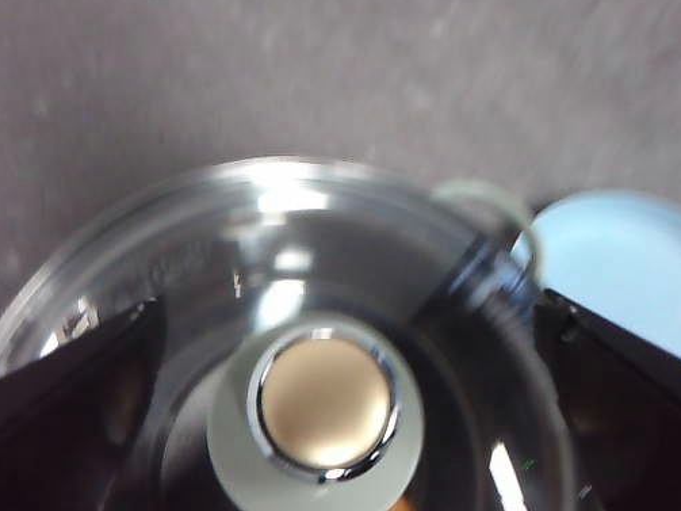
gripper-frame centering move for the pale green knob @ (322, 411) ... left by 1.0 cm, then down by 5.7 cm
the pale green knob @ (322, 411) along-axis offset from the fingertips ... 4.5 cm
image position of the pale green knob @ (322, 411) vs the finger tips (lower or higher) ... lower
